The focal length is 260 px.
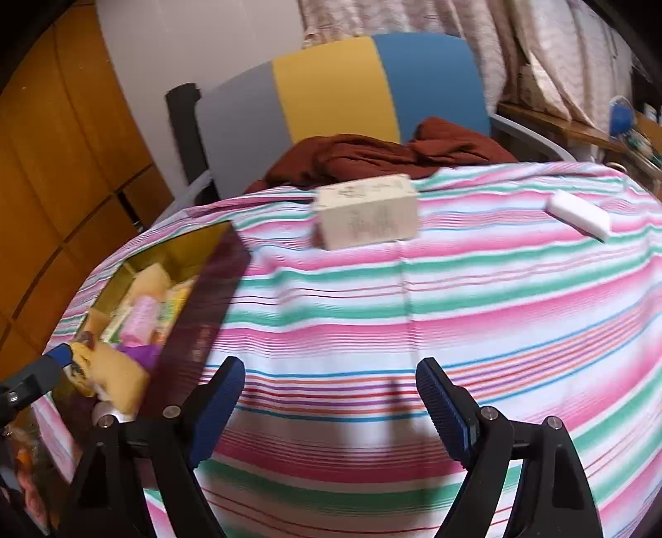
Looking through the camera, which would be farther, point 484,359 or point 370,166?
point 370,166

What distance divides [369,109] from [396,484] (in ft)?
3.099

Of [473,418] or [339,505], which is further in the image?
[339,505]

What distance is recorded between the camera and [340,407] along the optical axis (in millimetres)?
151

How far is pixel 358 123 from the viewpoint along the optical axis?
0.739m

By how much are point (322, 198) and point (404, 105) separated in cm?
74.7

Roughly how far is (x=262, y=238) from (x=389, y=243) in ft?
0.527

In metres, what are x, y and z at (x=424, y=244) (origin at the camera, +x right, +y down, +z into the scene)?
(0.093, -0.044, 0.234)

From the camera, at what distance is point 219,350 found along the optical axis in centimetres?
20.8

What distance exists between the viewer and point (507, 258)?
0.650 ft

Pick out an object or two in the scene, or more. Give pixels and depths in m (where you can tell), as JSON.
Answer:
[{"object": "white block", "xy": [579, 214]}, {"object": "cream box", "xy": [365, 212], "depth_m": 0.226}]

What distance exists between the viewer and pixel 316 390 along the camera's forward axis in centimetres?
16.3

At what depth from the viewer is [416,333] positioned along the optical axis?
0.174 m

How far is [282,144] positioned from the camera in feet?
2.660

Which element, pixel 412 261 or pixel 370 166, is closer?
pixel 412 261

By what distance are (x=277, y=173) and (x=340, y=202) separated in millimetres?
254

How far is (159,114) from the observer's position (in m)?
0.878

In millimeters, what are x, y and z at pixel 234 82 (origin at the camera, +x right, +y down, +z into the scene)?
(-367, -803, 690)
